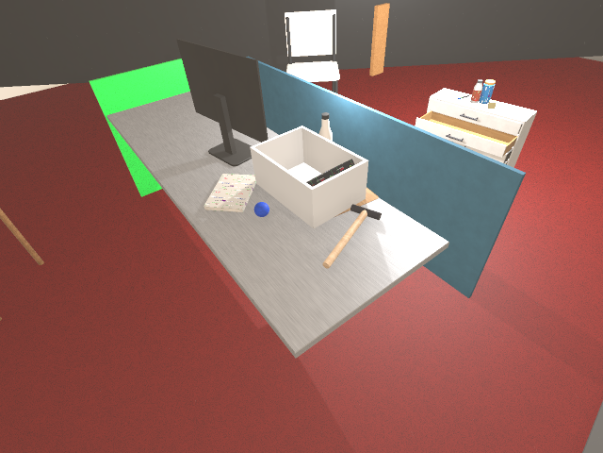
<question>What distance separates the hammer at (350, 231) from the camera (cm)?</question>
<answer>about 118 cm</answer>
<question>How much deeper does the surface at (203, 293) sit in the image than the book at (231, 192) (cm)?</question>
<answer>about 41 cm</answer>
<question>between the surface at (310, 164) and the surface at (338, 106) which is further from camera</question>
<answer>the surface at (338, 106)</answer>
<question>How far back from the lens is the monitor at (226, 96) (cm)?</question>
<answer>about 146 cm</answer>
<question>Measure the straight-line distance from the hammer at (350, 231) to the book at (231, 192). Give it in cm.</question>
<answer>about 52 cm</answer>
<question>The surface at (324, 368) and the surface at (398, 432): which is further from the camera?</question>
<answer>the surface at (324, 368)</answer>
